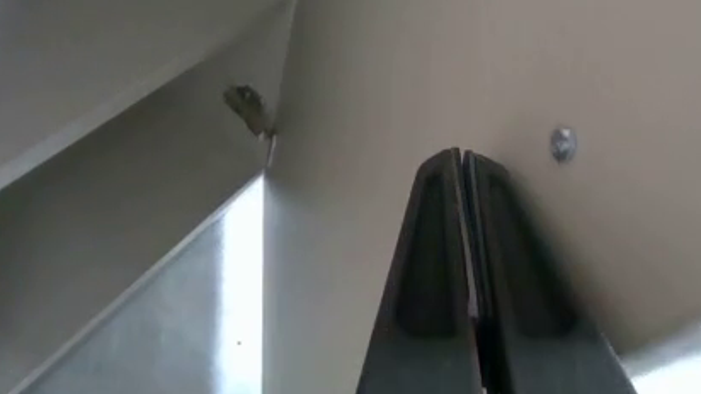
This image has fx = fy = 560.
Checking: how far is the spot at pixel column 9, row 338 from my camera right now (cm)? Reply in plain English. It's about 58.1 cm away.
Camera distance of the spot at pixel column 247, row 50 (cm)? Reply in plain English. Roughly 60.1 cm.
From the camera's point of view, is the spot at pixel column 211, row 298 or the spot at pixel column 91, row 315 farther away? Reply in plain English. The spot at pixel column 211, row 298 sits farther back.
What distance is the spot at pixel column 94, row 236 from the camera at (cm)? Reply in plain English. It's roughly 65.2 cm from the lens.
